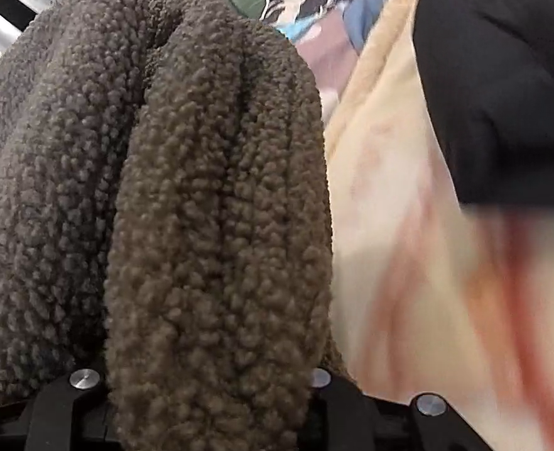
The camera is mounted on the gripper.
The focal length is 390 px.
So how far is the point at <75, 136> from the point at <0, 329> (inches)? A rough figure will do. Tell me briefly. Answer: The point at <0, 329> lies at a distance from the point at <75, 136> of about 2 inches.
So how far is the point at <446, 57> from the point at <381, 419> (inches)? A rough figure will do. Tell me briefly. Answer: The point at <381, 419> lies at a distance from the point at <446, 57> of about 8 inches.
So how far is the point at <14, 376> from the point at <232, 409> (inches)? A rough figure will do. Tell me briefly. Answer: The point at <232, 409> lies at a distance from the point at <14, 376> of about 2 inches.
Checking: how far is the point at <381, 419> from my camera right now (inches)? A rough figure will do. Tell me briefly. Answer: Along the camera's viewing axis, the point at <381, 419> is 3 inches out.
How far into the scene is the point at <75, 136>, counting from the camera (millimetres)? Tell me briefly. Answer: Along the camera's viewing axis, the point at <75, 136> is 85 millimetres out.
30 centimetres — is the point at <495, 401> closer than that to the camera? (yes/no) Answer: Yes
